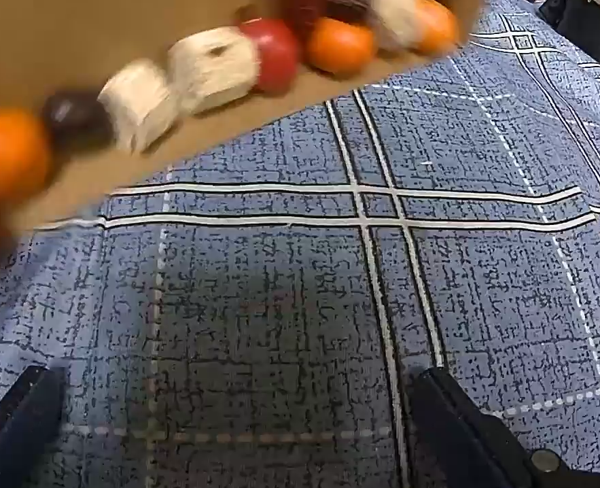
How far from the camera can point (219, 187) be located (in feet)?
0.485

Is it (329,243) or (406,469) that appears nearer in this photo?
(406,469)

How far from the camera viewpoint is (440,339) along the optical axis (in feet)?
0.412

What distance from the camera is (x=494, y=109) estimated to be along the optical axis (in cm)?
20.2

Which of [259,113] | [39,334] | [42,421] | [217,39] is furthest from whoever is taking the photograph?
[259,113]

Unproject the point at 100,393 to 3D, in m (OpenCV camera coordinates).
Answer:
(-0.054, 0.042, 0.102)

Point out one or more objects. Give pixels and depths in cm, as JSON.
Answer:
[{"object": "blue checked tablecloth", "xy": [274, 267], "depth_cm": 13.2}]

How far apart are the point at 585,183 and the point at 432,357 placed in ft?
0.464

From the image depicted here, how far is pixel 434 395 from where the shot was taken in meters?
0.097

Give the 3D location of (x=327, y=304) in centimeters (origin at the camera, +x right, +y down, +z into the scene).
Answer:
(0.9, 1.8, 12.8)

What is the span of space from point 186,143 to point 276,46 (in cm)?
5.2

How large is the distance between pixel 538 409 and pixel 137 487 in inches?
4.87

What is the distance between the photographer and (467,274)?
0.461ft

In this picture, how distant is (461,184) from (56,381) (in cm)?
16.3

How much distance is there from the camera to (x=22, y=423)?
73 mm

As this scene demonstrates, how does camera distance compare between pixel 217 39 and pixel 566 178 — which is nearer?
pixel 217 39

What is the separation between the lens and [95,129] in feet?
0.418

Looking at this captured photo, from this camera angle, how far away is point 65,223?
0.427ft
